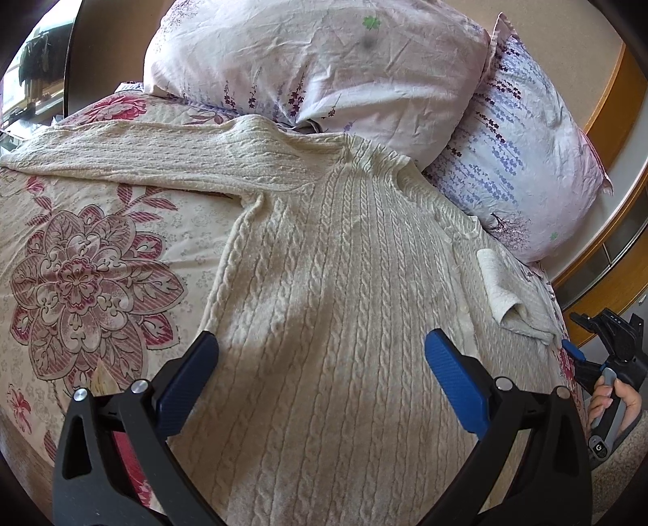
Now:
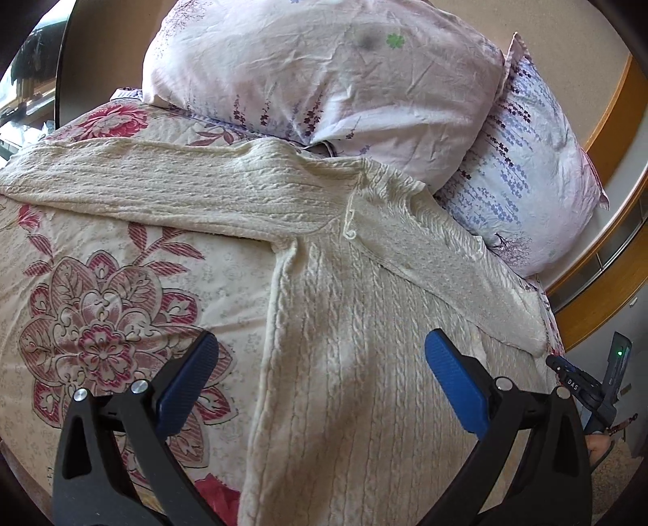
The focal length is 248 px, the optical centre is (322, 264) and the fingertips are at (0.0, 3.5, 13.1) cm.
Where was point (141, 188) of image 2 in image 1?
[133, 157]
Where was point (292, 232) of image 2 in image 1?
[259, 188]
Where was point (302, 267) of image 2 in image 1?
[265, 217]
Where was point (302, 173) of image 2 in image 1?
[280, 144]
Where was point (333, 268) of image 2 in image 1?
[297, 220]
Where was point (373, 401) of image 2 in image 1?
[325, 351]
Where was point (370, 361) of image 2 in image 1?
[325, 307]
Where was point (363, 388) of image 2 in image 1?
[313, 333]
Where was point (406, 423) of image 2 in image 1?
[365, 382]
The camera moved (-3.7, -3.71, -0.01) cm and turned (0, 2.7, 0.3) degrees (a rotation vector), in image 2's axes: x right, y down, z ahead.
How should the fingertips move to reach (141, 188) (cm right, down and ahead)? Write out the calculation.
Match in image 1: (133, 157)
Lens distortion: too large to triangulate
Depth ≈ 16.3 cm
Right of the camera ≈ -15.4 cm
Down from the camera ≈ -6.5 cm
From the fingertips = (right, down, depth) - fingertips = (-15.4, -6.5, 16.3) - (0.0, 3.5, 13.1) = (-15.4, -10.0, 3.2) cm
If I closed now, would that point be between the fingertips? no
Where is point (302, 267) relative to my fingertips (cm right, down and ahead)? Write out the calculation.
Match in image 1: (265, 217)
Lens distortion: small
Without the rotation = (265, 217) rotated by (0, -2.7, -0.3) degrees = (252, 217)
Parallax in x = 252 - 302 = -50 px
Pixels from centre = 252 - 322 = -70 px
Depth = (focal length × move right - pixels from centre × move ahead) / parallax = (248 × (-3.7) - (-70) × (-0.01)) / (-50) = (-917.6 - 0.7) / (-50) = -918.3 / (-50) = 18.4 cm
Right of the camera = (x - centre x) × depth / focal length = (302 - 322) × 18.4 / 248 = -1.5 cm
Down from the camera = (y - centre y) × depth / focal length = (267 - 264) × 18.4 / 248 = 0.2 cm
From the fingertips = (right, down, depth) - fingertips = (-1.5, 0.2, 18.4) - (0.0, 3.5, 13.1) = (-1.5, -3.3, 5.3) cm
If I closed now, would that point be between the fingertips? no
